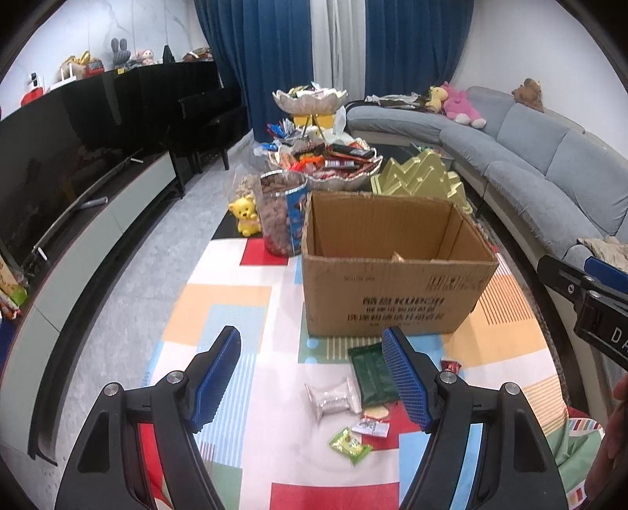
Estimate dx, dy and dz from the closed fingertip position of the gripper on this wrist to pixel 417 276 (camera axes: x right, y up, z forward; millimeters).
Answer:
(113, 25, 108)

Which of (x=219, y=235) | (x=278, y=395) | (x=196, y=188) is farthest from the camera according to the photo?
(x=196, y=188)

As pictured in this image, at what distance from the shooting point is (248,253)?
19.02 inches

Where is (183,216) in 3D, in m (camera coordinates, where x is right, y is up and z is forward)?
(-0.841, 0.334, 1.406)

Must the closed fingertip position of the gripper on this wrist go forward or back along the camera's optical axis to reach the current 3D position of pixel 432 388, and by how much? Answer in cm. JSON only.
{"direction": "back", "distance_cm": 6.1}

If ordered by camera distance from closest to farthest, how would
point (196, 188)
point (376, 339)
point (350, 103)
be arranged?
point (376, 339), point (196, 188), point (350, 103)

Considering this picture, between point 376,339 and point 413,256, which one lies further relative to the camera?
point 413,256

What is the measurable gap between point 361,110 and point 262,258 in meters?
1.814

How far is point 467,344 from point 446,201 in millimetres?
228

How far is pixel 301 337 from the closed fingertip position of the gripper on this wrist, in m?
0.227

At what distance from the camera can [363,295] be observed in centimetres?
26.6

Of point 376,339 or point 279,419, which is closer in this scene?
point 279,419

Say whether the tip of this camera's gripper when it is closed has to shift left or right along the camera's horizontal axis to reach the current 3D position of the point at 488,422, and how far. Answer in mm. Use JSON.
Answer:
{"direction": "right", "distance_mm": 65}

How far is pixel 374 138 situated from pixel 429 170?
158.5 cm

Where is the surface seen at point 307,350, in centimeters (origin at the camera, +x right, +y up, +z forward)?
(-0.6, -11.9, 33.1)

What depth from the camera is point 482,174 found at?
1063mm

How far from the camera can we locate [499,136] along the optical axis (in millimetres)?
1349

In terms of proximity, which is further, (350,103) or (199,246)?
(350,103)

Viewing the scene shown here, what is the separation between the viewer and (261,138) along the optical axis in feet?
7.743

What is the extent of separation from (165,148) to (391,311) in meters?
1.820

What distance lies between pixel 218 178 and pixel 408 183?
5.858 feet

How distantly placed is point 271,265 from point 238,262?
0.233ft

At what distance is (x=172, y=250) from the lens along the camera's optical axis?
1.165 metres

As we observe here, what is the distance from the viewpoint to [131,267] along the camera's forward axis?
1.089 m

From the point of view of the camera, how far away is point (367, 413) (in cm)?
25.1

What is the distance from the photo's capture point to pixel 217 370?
8.4cm

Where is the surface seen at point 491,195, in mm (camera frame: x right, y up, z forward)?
(1015, 406, 1041)
